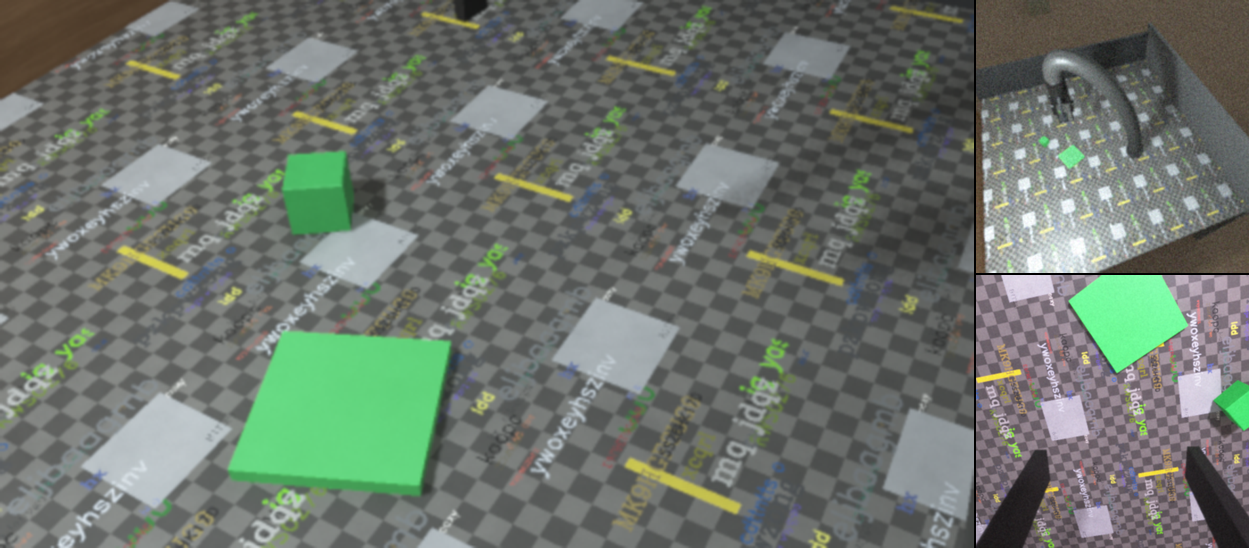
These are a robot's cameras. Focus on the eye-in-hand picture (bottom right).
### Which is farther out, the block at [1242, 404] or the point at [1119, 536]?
The point at [1119, 536]

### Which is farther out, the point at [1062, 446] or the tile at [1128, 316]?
The point at [1062, 446]

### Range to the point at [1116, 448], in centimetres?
About 34.3 cm

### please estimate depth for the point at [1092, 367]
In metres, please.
About 0.304 m

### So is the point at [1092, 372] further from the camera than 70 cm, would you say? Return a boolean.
False

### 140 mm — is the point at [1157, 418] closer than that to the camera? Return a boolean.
False

